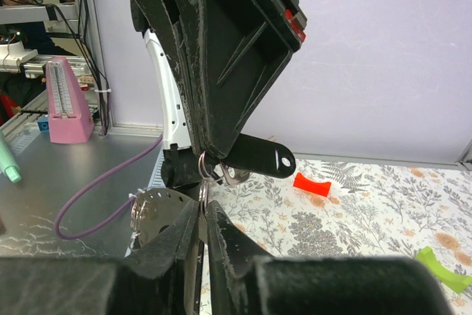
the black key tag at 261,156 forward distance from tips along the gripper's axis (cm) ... 3
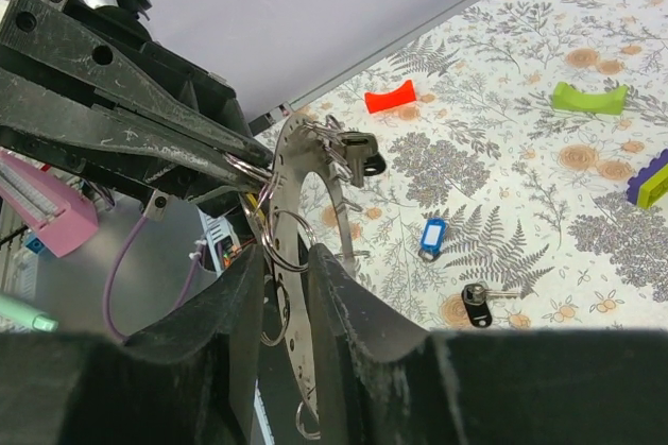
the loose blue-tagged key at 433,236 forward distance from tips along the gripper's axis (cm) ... 23
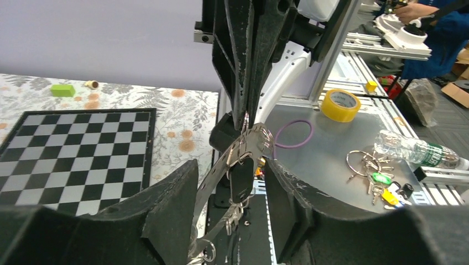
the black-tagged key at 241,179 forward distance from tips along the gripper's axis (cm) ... 1
